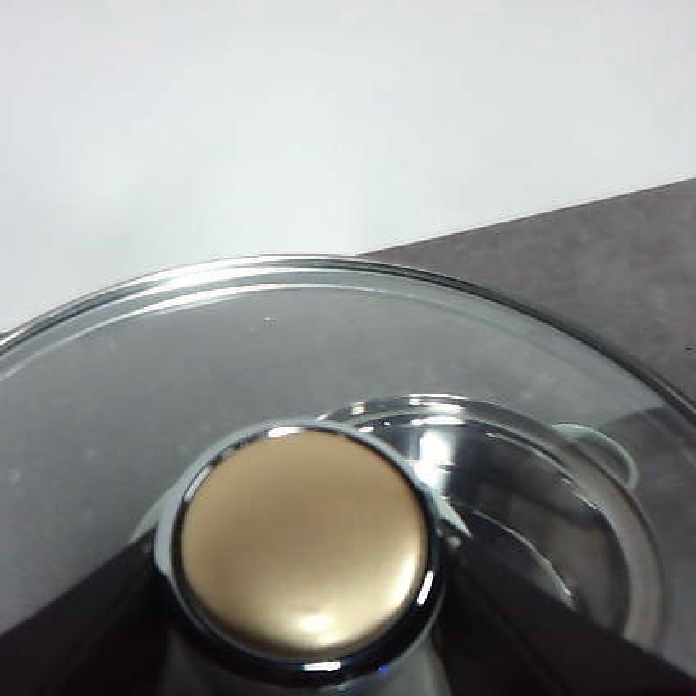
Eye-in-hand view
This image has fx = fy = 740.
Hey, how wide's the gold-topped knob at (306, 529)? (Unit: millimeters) 34
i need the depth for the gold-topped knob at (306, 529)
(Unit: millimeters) 102
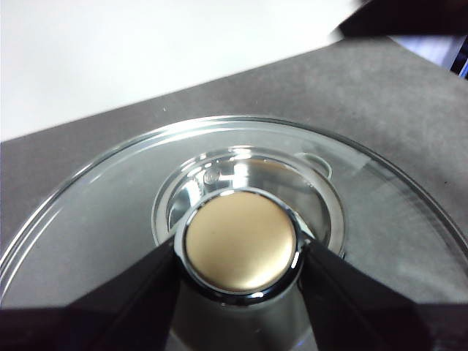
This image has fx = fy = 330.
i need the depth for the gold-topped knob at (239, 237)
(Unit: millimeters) 104
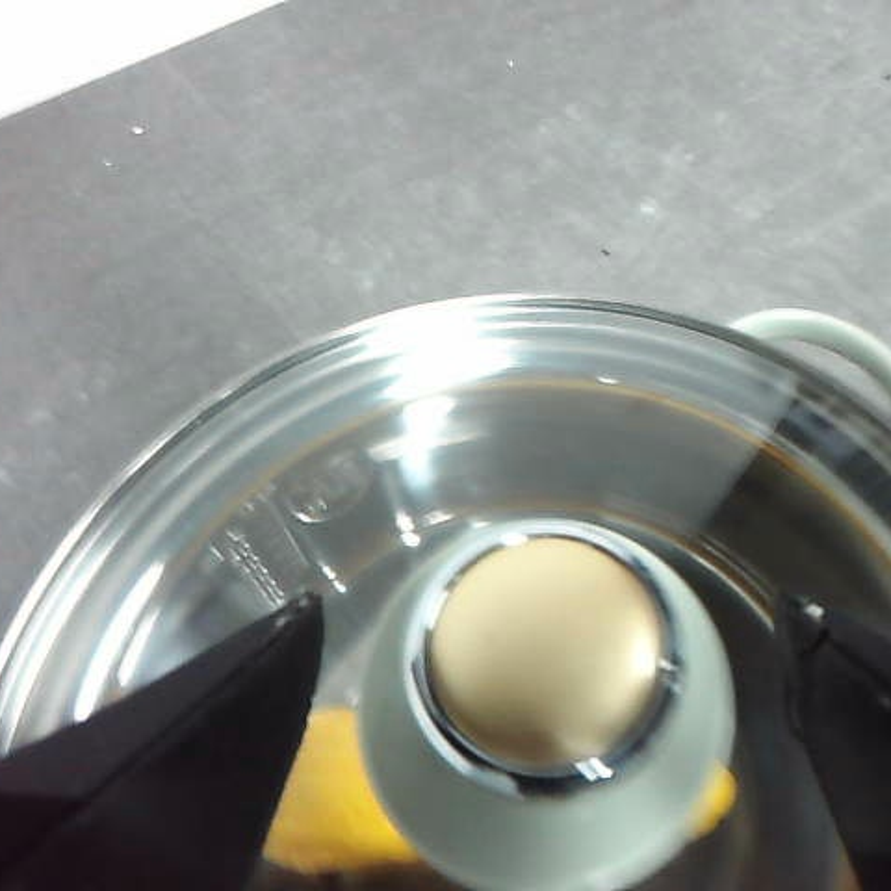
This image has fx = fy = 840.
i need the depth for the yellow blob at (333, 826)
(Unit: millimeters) 224
